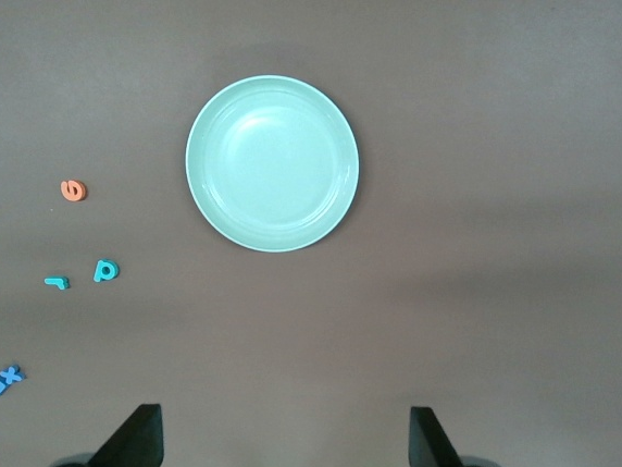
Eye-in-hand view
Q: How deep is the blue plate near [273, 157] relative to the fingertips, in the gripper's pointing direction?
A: about 0.354 m
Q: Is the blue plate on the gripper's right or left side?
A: left
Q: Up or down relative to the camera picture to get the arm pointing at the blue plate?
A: up
